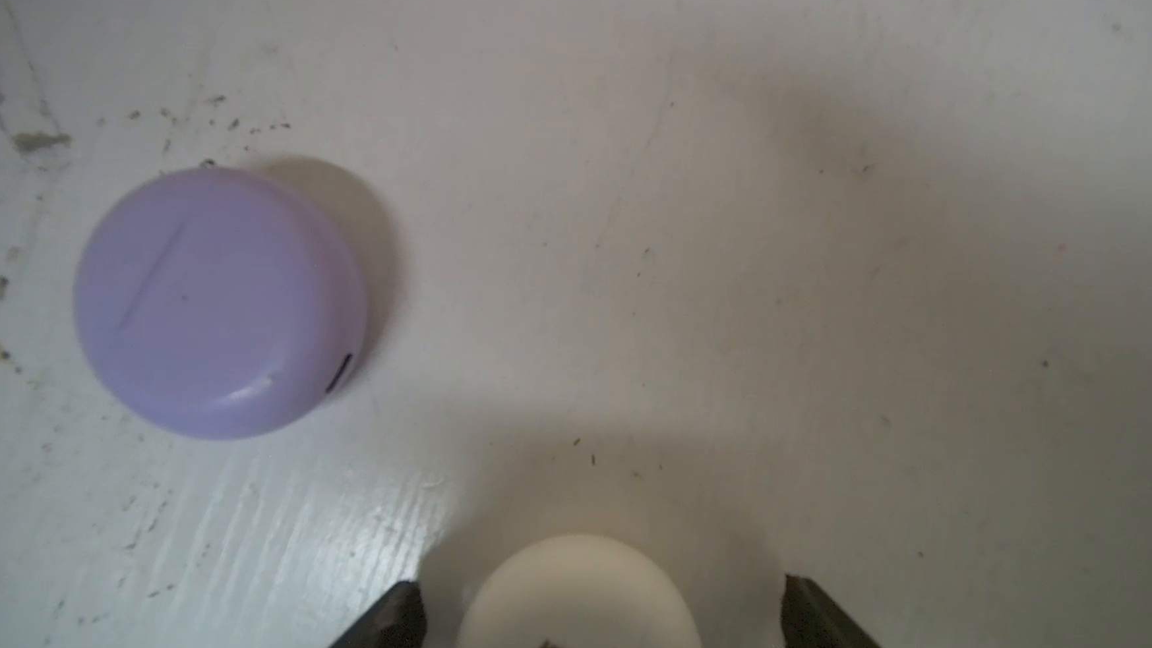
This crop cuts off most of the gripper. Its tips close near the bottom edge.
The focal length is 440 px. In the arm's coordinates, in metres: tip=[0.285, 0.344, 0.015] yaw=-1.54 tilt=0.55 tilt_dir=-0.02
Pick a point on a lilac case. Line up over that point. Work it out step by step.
Lilac case: at (221, 300)
Spot straight below the gripper: (600, 601)
Gap right in the picture ~ -0.070 m
Gap up in the picture ~ 0.058 m
Picture right, in the arm's axes = (cos(yaw), sin(yaw)) = (cos(-1.54), sin(-1.54)) = (0.031, -1.000)
Picture up, in the arm's axes = (-sin(yaw), cos(yaw)) = (1.000, 0.031)
Move = gap right * picture right + gap up * picture up = -0.070 * (0.031, -1.000) + 0.058 * (1.000, 0.031) = (0.056, 0.072) m
Goal = tip + move = (0.285, 0.344) + (0.056, 0.072) = (0.341, 0.416) m
Distance to move = sqrt(0.056**2 + 0.072**2) = 0.091 m
Lined up to begin with (within 0.02 m)? 0.091 >= 0.02, so no
